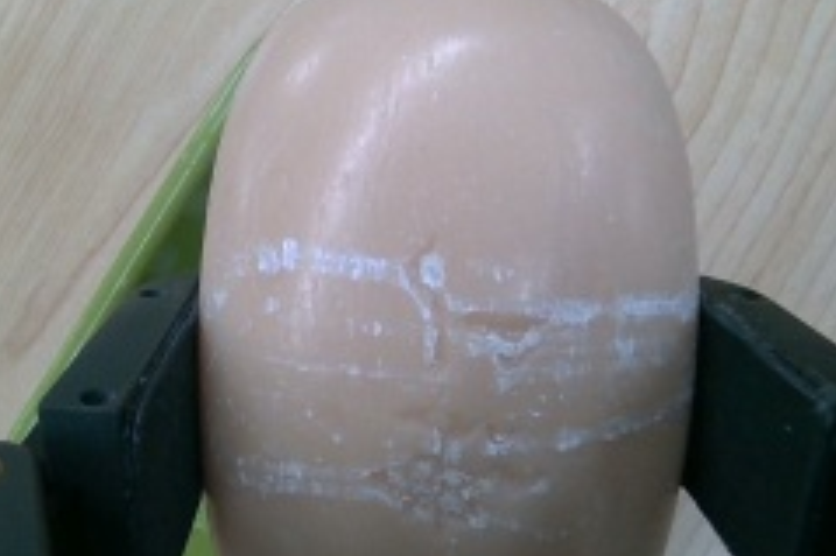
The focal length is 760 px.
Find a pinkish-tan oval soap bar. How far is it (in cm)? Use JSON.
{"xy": [449, 264], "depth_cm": 6.7}
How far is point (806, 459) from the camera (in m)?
0.067
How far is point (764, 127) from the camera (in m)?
0.178
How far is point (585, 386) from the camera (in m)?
0.069
